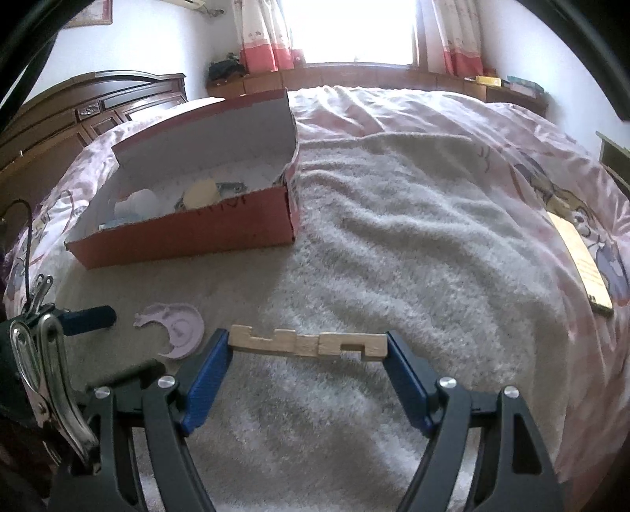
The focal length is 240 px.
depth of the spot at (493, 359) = 0.102 metres
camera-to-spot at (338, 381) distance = 0.120 metres
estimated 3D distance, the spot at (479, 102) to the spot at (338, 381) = 0.704 metres
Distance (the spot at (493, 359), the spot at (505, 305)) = 0.039 metres
